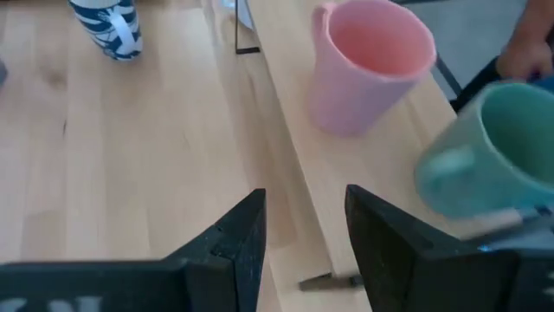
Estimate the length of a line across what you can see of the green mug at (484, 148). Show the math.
True size ≈ 8.9 cm
Edge pixels: (484, 89), (484, 212)
Apparent size = 212 - 89 = 123 px
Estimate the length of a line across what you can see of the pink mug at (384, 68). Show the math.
True size ≈ 8.2 cm
Edge pixels: (315, 65), (428, 71)
Apparent size = √((428 - 315)² + (71 - 65)²) = 113 px
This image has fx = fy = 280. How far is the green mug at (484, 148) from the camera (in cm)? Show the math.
Depth = focal length · true size / apparent size = 280 · 8.9 / 123 = 20.3 cm
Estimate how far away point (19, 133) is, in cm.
39.5
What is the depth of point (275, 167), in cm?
42.1
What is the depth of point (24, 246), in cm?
33.4
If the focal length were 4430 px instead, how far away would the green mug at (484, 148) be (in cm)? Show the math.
Depth = focal length · true size / apparent size = 4430 · 8.9 / 123 = 320.5 cm
